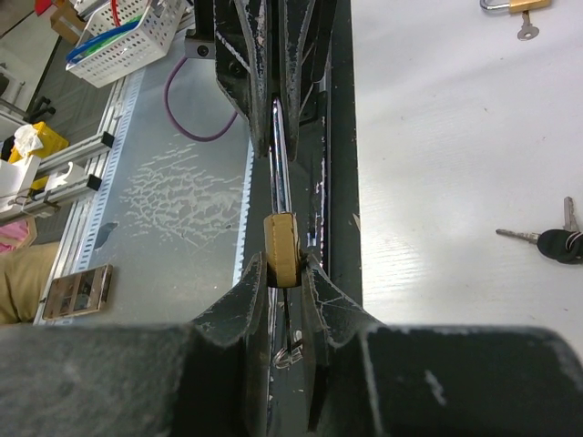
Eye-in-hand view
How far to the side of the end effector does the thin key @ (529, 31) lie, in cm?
About 27.0 cm right, I think.
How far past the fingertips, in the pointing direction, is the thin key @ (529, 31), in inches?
The thin key @ (529, 31) is 13.0 in ahead.
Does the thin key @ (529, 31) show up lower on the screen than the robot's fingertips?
No.
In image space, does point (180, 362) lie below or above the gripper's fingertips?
Point (180, 362) appears below the gripper's fingertips in the image.
